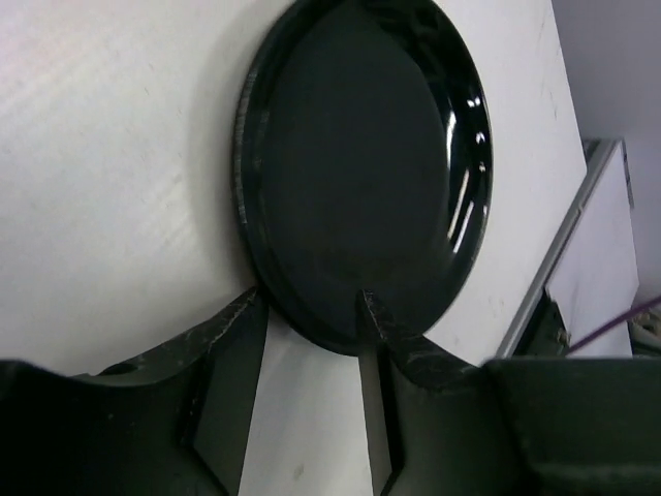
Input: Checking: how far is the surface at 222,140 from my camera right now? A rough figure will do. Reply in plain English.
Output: In this image, the depth of the surface at 222,140 is roughly 14 centimeters.
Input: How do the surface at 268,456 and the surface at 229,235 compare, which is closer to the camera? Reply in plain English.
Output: Comparing the surface at 268,456 and the surface at 229,235, the smaller distance from the camera belongs to the surface at 229,235.
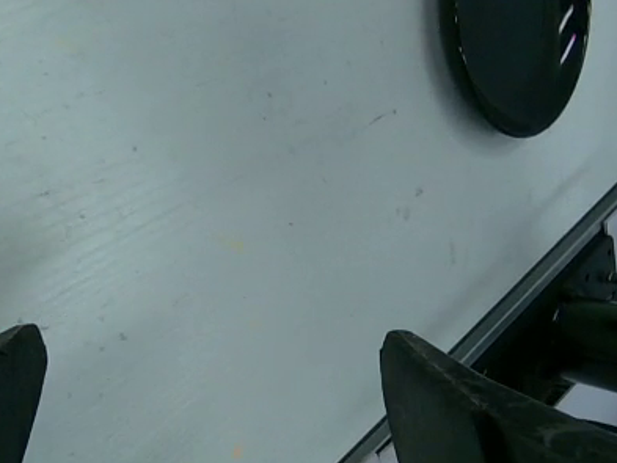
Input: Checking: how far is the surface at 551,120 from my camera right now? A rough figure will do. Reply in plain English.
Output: In this image, the depth of the surface at 551,120 is roughly 41 centimeters.
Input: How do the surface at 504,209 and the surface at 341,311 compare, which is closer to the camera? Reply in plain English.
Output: Comparing the surface at 504,209 and the surface at 341,311, the smaller distance from the camera belongs to the surface at 341,311.
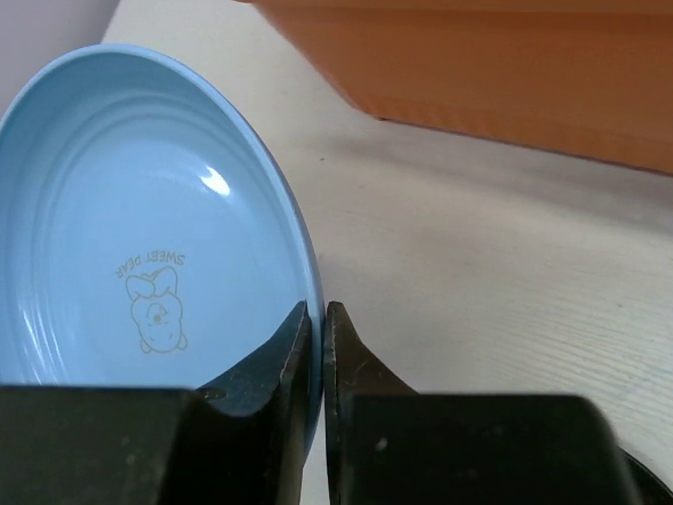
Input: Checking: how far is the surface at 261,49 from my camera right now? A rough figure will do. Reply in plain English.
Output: In this image, the depth of the surface at 261,49 is roughly 47 centimeters.
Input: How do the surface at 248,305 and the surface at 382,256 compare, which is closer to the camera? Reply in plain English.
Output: Comparing the surface at 248,305 and the surface at 382,256, the smaller distance from the camera belongs to the surface at 248,305.
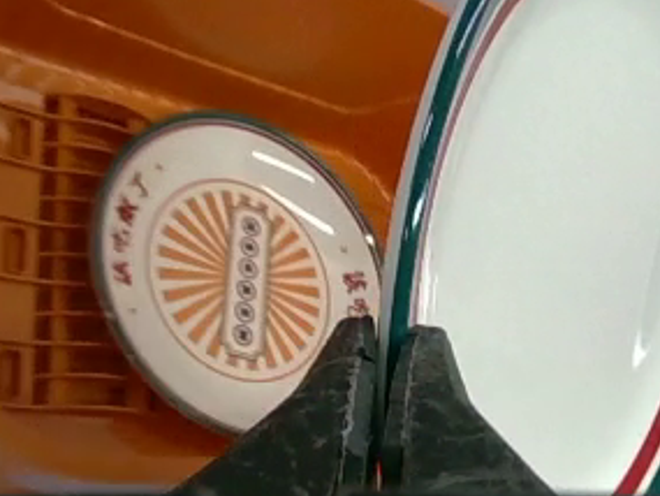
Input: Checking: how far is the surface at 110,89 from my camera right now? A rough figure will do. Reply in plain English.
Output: In this image, the depth of the surface at 110,89 is roughly 53 centimeters.
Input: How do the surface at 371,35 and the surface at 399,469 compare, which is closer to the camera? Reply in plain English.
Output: Comparing the surface at 371,35 and the surface at 399,469, the smaller distance from the camera belongs to the surface at 399,469.
